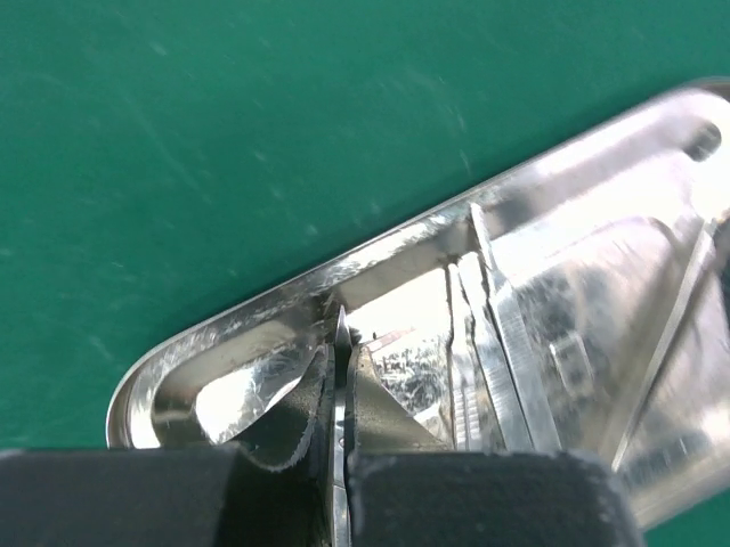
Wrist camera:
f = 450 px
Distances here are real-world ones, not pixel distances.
What's the distance between point 34,323 and point 339,169?
Answer:
approximately 10.2 centimetres
Please report the distance between the lens and point 436,408.
Answer:
approximately 16.0 centimetres
Tell me by how much point 542,253 is farther from the camera than point 215,196.
Answer:
approximately 2.2 centimetres
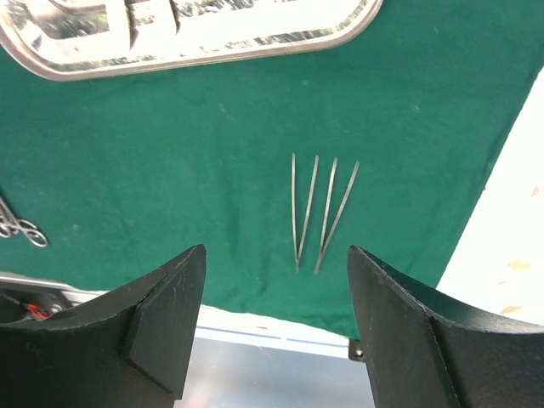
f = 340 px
What's the distance between point 417,125 and point 17,77?
Answer:
approximately 29.1 centimetres
Please report the distance between the lens and point 364,346.
Answer:
approximately 11.7 centimetres
Tell me by how much point 342,232 is farther from the camera than point 417,125.
Answer:
approximately 7.5 centimetres
